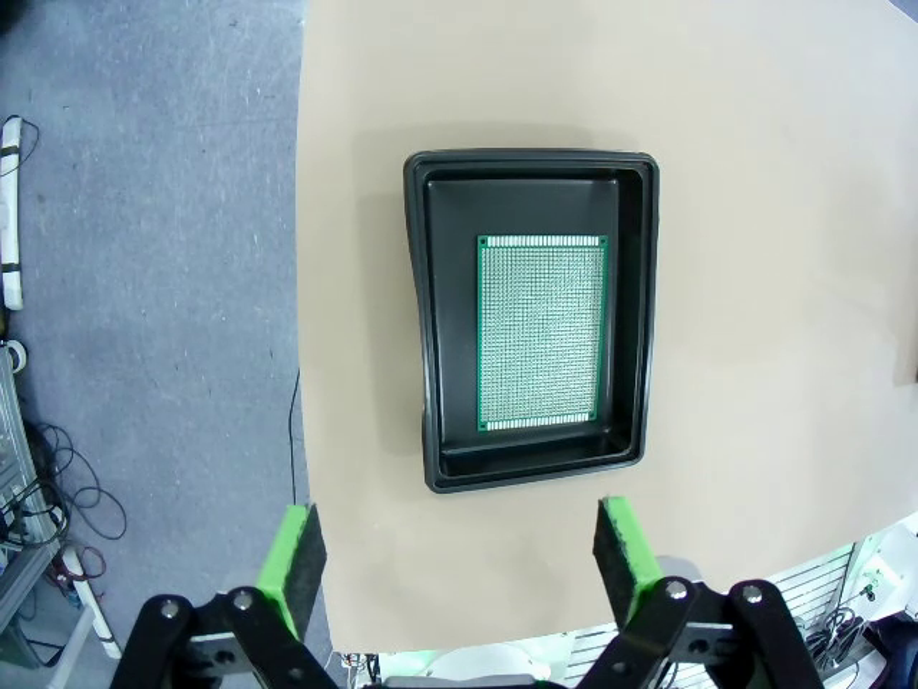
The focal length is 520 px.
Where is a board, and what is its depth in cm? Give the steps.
Position in the image: (541, 333)
Edges: (542, 236), (542, 425)
Span in pixels = 425 - 236 = 189 px
Actual span ≈ 11.8 cm
Depth = focal length · actual span / span in pixels = 520 · 11.8 / 189 = 32.5 cm
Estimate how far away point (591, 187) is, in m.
0.283
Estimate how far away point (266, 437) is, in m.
1.173
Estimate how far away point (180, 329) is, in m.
1.065
